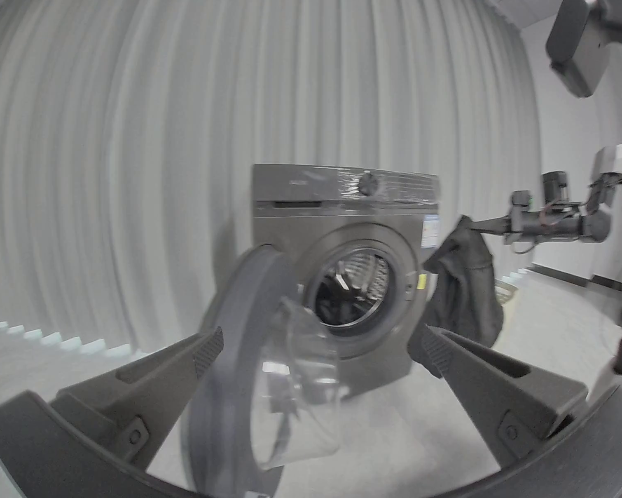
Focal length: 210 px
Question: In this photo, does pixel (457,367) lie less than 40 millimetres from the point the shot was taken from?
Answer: No.

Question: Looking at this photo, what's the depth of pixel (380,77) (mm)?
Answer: 846 millimetres.

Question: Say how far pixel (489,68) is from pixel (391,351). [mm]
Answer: 2159 millimetres.

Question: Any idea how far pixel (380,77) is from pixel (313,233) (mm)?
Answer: 947 millimetres.

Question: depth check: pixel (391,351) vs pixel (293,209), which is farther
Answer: Pixel (391,351).

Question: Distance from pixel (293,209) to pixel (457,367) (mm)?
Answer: 468 millimetres.

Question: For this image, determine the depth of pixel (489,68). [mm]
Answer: 1000 millimetres.

